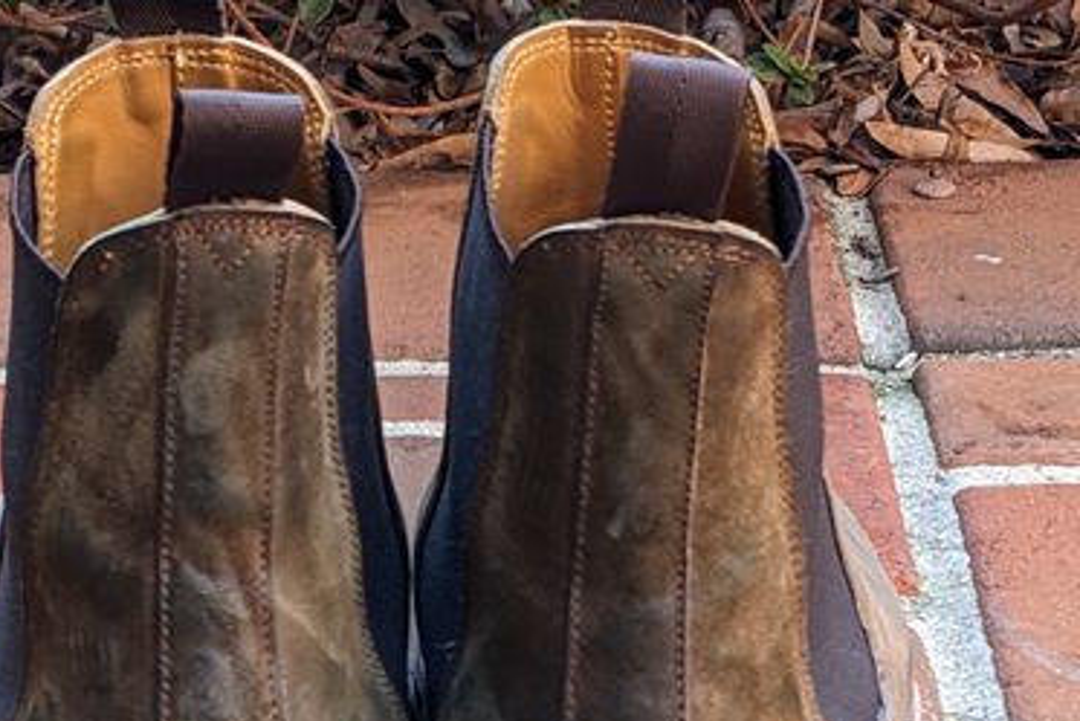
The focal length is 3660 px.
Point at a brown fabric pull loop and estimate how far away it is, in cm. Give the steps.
Location: (676, 137)
Edges: (652, 212), (702, 59)
Apparent span = √((702 − 652)² + (212 − 59)²) = 161 px
Real span ≈ 2.7 cm
Depth = focal length × real span ÷ apparent span = 3660 × 2.7 ÷ 161 = 61.4 cm
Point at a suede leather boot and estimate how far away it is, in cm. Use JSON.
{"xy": [644, 641], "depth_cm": 64.2}
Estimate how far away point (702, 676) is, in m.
0.646
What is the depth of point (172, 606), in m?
0.638
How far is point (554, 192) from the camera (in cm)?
72.5
